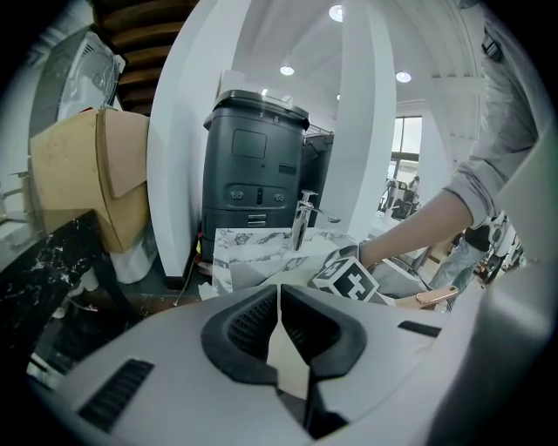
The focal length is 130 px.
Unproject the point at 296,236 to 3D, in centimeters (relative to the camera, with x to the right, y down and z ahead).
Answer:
(5.2, 4.7, 38.3)

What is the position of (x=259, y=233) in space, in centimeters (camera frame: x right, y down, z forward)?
(-5.9, 4.0, 38.5)

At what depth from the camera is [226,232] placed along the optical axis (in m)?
0.350

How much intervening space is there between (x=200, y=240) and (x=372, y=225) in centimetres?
105.4

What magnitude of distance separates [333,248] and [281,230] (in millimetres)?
203

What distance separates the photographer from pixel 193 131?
672mm

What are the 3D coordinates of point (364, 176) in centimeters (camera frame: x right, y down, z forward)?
(37.7, -19.7, 51.4)

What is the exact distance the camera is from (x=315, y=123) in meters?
4.329

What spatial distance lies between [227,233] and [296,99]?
18.205 feet

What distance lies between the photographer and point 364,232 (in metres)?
0.659

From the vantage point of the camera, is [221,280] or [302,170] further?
[302,170]

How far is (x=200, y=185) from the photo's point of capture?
1131mm

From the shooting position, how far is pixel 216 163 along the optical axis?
57.8 cm

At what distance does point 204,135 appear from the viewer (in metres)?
1.006

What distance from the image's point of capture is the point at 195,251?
2.896 ft

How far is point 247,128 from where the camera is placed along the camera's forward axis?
55.3cm

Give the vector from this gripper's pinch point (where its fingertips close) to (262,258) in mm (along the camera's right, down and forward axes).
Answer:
(-51, 45, 224)

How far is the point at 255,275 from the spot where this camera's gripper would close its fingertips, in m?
0.246

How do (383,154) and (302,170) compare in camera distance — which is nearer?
(383,154)

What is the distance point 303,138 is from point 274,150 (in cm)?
24.4

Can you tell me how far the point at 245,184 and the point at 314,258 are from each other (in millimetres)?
486

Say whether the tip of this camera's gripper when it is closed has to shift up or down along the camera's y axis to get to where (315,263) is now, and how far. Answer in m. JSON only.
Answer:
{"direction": "down", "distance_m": 0.084}

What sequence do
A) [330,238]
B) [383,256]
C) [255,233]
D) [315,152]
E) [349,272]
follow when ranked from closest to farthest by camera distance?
[349,272]
[383,256]
[255,233]
[330,238]
[315,152]

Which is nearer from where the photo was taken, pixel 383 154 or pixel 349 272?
pixel 349 272

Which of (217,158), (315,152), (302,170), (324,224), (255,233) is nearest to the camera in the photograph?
(255,233)

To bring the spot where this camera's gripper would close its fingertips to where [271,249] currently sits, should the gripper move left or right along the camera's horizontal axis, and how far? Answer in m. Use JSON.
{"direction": "left", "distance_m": 0.030}

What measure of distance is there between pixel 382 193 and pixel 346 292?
0.685m
